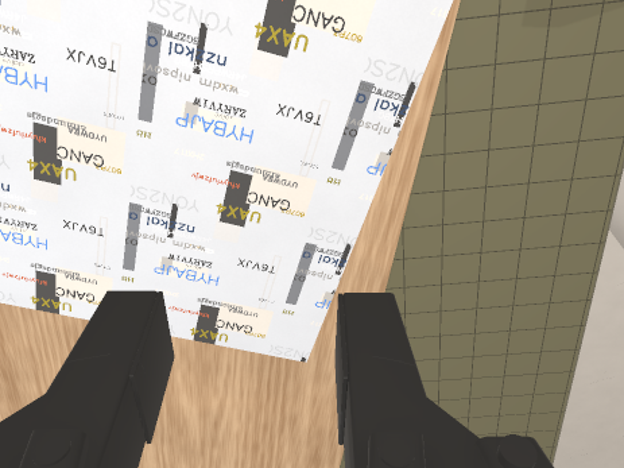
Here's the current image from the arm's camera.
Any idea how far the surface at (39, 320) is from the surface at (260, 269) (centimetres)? 10.5 centimetres
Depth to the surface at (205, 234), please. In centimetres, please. 21.5 centimetres
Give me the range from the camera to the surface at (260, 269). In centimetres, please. 22.5 centimetres
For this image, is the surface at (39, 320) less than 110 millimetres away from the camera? no
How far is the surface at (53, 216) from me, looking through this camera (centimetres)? 21.1 centimetres
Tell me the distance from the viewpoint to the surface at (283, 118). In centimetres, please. 18.5 centimetres
